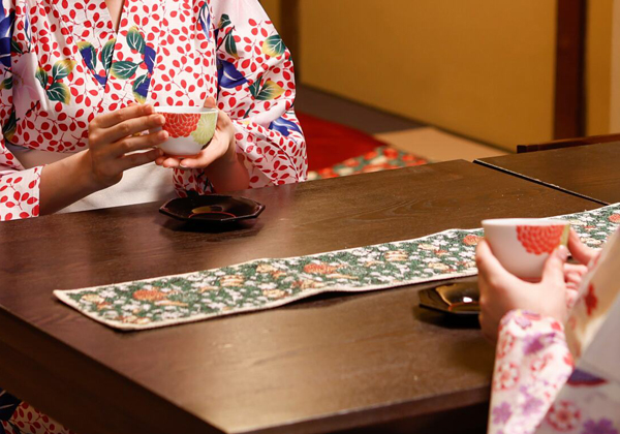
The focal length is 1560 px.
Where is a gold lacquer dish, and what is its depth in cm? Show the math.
Pixel: (212, 209)
Opposite edges: (159, 209), (264, 209)
Size in the image = 264 - 159 = 105 px
Actual size ≈ 13.5 cm
Distance = focal length * actual size / size in the image = 1560 * 13.5 / 105 = 200.6 cm
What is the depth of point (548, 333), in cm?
164.9
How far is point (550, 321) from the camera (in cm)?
166.3
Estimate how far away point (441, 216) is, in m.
2.00
